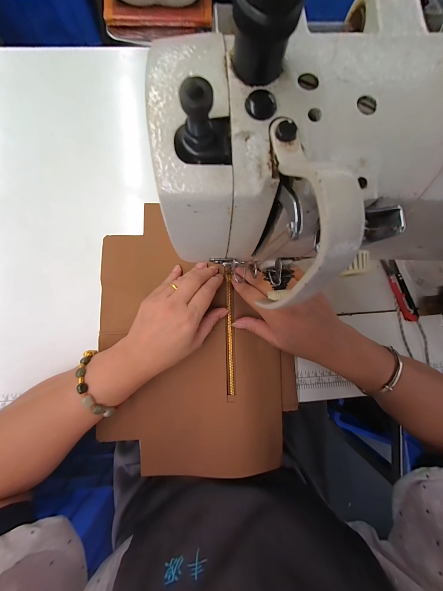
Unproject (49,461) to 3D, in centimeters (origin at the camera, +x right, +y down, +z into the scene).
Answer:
(-17.4, 16.8, 21.6)

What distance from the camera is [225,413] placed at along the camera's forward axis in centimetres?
27.3

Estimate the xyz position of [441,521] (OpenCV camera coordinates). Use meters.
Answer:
(0.206, 0.210, 0.199)

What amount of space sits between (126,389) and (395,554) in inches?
12.79

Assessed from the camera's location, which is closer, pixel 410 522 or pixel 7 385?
pixel 410 522

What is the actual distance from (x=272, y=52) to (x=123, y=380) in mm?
267

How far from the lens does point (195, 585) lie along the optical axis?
18.1 cm

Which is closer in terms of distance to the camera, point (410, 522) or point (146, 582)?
point (146, 582)

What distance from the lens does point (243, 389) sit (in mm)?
281

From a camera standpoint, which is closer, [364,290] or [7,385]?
[364,290]

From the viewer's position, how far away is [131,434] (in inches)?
10.76

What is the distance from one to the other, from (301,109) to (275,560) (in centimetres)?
32.5

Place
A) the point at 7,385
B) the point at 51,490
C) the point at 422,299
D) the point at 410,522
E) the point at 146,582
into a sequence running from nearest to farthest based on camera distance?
the point at 146,582, the point at 410,522, the point at 422,299, the point at 7,385, the point at 51,490

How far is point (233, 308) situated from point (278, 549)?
0.240m

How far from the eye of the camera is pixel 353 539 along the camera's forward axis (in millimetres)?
228

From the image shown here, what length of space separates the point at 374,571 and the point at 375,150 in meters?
0.332

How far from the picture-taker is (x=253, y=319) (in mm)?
276

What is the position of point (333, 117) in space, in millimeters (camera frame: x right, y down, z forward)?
(41, -66, 79)

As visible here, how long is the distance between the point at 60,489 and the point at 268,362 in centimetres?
73.7

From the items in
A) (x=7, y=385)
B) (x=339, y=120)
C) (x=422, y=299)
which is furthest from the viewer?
(x=7, y=385)

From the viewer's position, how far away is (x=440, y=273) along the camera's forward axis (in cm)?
27.1

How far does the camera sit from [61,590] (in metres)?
0.191

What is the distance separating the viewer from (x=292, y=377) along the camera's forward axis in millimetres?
288
